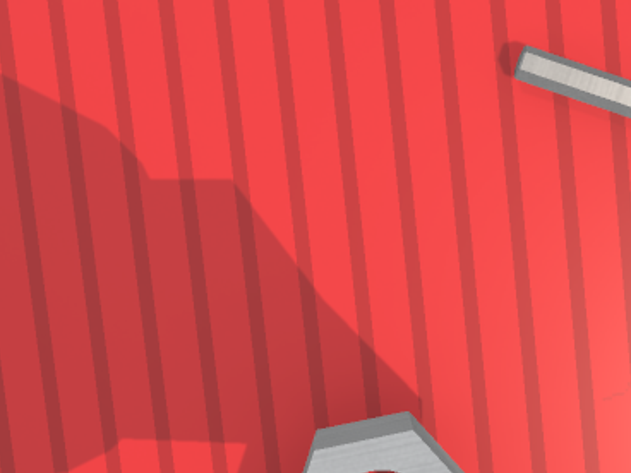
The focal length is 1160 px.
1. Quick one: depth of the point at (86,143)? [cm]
22.5
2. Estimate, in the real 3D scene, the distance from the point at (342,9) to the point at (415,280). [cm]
5.4
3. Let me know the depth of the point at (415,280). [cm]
22.5
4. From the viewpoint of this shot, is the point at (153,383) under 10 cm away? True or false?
False.
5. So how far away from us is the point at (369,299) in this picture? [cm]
22.6
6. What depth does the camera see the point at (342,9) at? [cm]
22.2
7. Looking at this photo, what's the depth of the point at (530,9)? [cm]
22.1
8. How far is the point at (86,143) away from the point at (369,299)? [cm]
6.2
